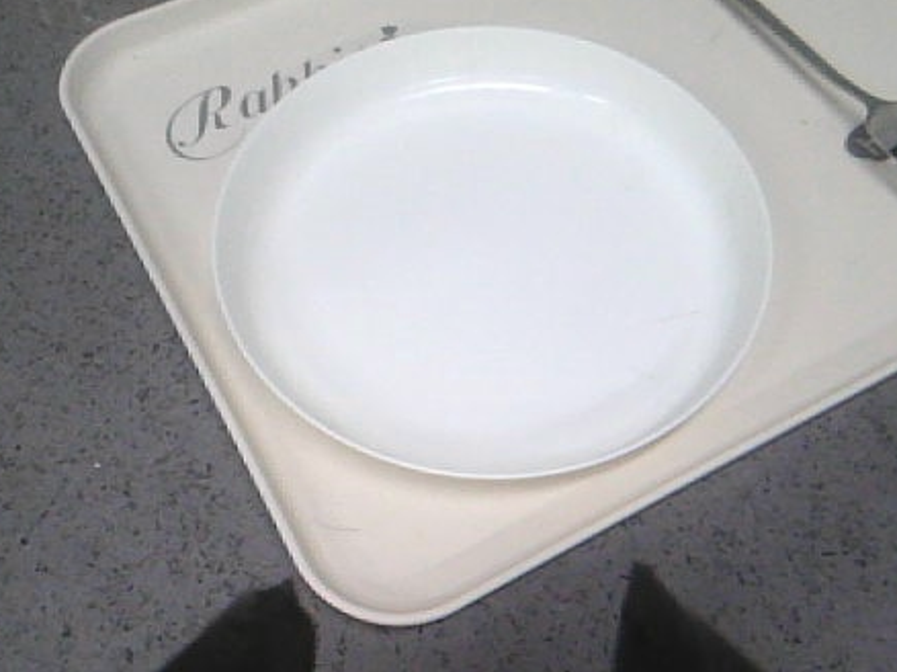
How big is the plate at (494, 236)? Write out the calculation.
True size ≈ 18.4 cm
Edges: (216, 229), (768, 275)
Size in the image = √((768 − 216)² + (275 − 229)²) = 554 px
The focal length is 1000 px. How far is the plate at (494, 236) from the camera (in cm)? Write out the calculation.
Depth = focal length × true size / size in the image = 1000 × 18.4 / 554 = 33.2 cm
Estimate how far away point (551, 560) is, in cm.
30.3
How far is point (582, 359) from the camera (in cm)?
33.1
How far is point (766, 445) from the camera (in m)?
0.32
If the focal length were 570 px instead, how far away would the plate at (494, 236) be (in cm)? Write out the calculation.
Depth = focal length × true size / size in the image = 570 × 18.4 / 554 = 18.9 cm
